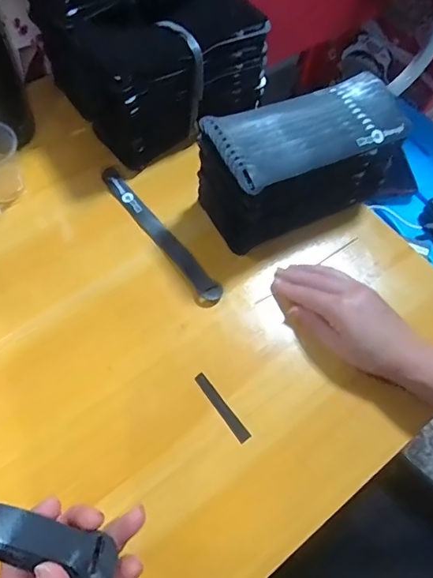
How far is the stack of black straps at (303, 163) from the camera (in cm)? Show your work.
Edge pixels: (199, 200), (402, 110)
Physical size ~ 24.2 cm
Size in the image = sqrt((402 - 199)**2 + (200 - 110)**2) = 222 px
Focal length ~ 450 px
Distance = focal length * physical size / size in the image = 450 * 24.2 / 222 = 49.1 cm
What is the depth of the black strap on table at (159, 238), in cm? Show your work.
Edge pixels: (102, 172), (217, 301)
Physical size ~ 18.4 cm
Size in the image = sqrt((217 - 102)**2 + (301 - 172)**2) = 173 px
Distance = focal length * physical size / size in the image = 450 * 18.4 / 173 = 47.9 cm
